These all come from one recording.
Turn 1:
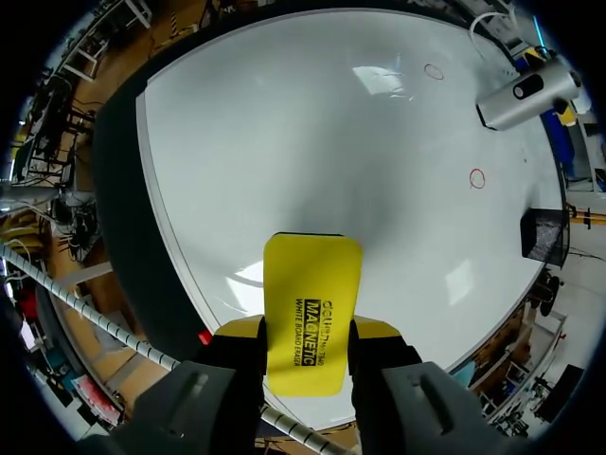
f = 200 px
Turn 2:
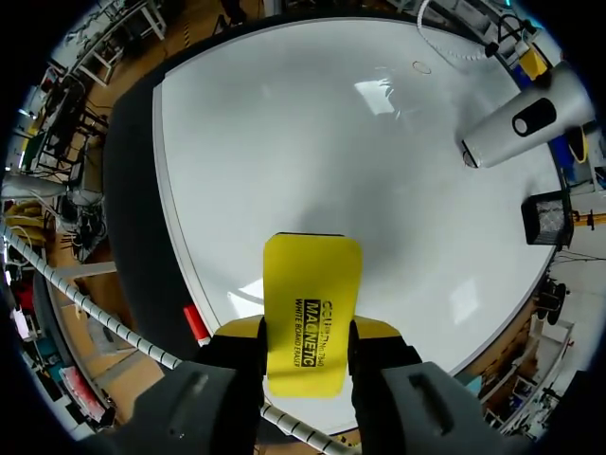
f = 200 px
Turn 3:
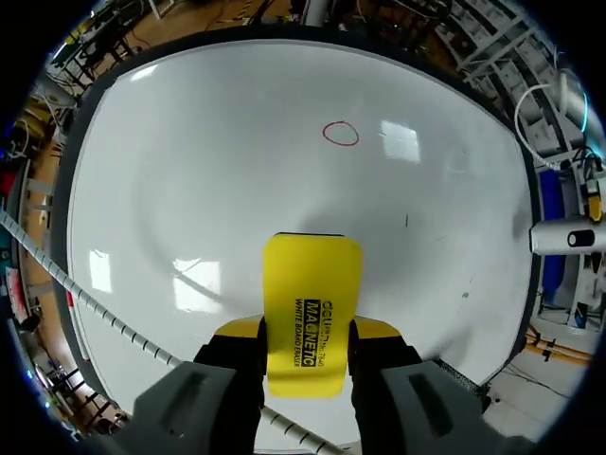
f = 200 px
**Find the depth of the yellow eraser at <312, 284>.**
9.0 centimeters.

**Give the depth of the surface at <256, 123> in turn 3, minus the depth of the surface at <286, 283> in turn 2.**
7.6 centimeters.

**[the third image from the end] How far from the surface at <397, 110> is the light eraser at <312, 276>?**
19.2 centimeters.

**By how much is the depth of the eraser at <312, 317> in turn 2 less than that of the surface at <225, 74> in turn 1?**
6.9 centimeters.

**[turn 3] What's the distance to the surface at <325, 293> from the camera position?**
9.0 centimeters.

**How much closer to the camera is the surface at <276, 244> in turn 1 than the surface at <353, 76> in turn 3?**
9.1 centimeters.

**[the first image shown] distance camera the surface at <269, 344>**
9.0 centimeters.

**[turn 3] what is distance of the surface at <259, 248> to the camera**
16.1 centimeters.

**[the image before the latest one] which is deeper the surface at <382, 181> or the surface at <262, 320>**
The surface at <382, 181>.

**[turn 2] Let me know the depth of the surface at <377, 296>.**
17.3 centimeters.

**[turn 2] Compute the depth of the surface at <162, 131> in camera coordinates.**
17.6 centimeters.

